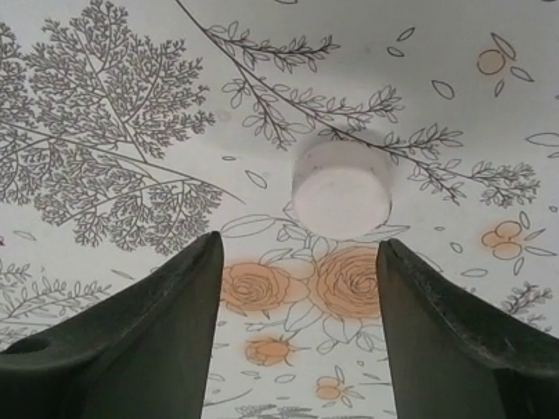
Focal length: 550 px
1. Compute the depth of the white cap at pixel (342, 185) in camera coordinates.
Estimated at 6.2 inches.
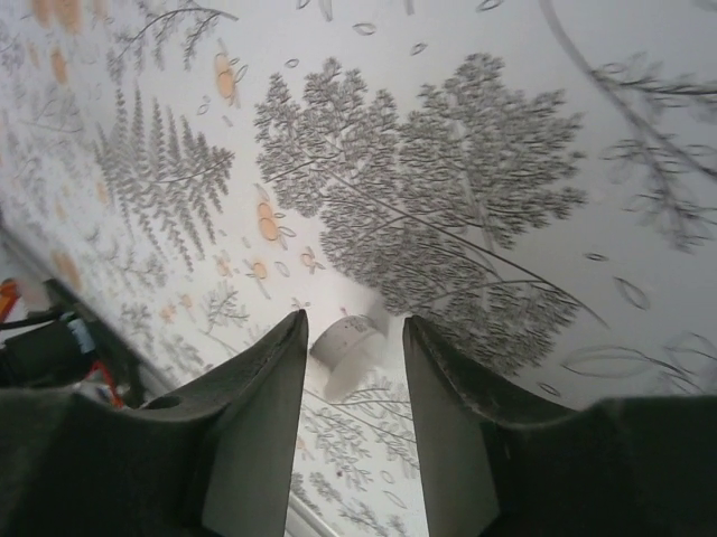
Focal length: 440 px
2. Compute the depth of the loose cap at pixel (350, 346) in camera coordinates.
Estimated at 5.7 inches.
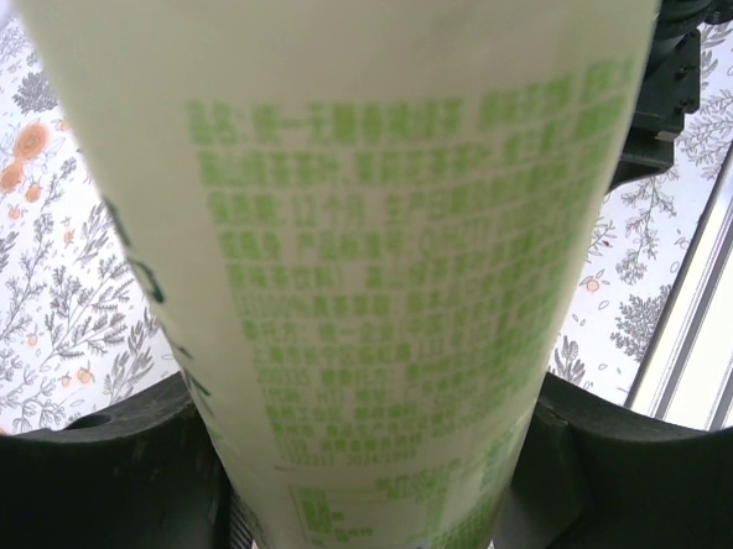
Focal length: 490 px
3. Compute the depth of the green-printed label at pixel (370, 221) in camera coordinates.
Estimated at 1.9 inches.
